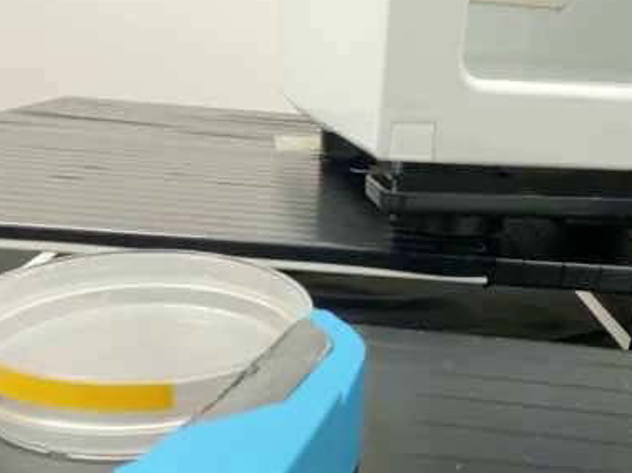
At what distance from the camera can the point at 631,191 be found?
35.7 centimetres

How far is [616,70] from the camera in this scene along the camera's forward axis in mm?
599

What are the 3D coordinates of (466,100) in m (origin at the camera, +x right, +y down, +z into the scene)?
(0.067, -0.060, 0.332)

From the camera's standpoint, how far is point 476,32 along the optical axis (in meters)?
0.592

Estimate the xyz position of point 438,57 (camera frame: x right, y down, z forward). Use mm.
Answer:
(53, -77, 324)

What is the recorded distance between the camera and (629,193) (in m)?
0.357

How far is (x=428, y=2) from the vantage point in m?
0.315

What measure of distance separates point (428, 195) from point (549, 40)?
31.5 cm

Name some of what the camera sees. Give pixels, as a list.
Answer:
- petri dish (138, 326)

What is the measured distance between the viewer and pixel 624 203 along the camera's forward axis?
1.169ft

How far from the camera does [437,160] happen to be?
339 millimetres

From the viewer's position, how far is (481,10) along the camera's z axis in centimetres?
58.7
